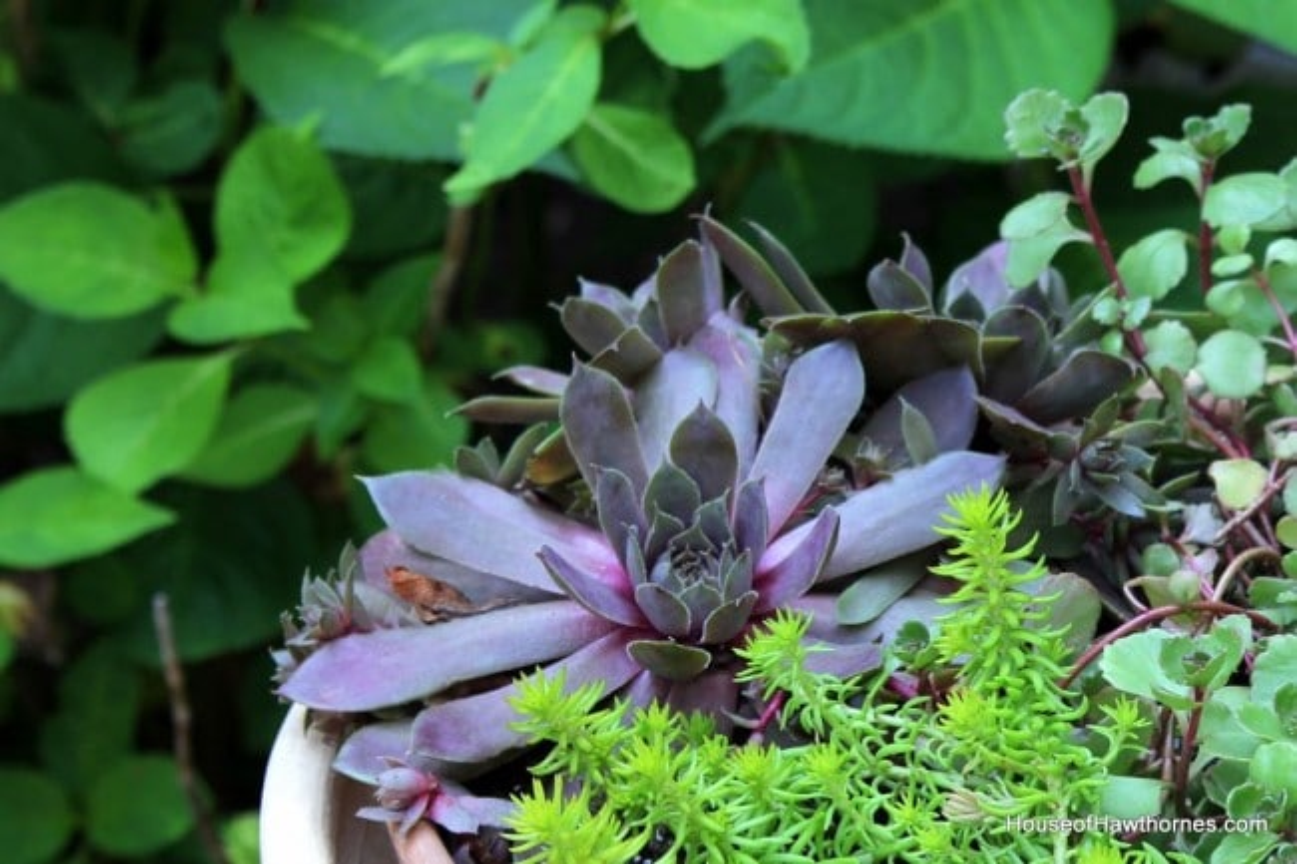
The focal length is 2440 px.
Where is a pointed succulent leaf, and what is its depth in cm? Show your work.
Pixel: (435, 657)
Edges: (280, 693), (615, 625)
Apparent size = sqrt((615 - 280)^2 + (693 - 625)^2) = 342 px
Actual size: about 6.4 cm
Distance from the camera = focal length * actual size / apparent size = 2440 * 6.4 / 342 = 45.7 cm
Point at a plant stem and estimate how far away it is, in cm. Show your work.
Pixel: (1154, 619)
Edges: (1058, 683), (1254, 609)
Apparent size = sqrt((1254 - 1058)^2 + (683 - 609)^2) = 210 px
Actual size: about 3.9 cm
Distance from the camera = focal length * actual size / apparent size = 2440 * 3.9 / 210 = 45.3 cm
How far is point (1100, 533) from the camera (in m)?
0.484
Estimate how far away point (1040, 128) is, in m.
0.486
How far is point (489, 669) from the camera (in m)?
0.452
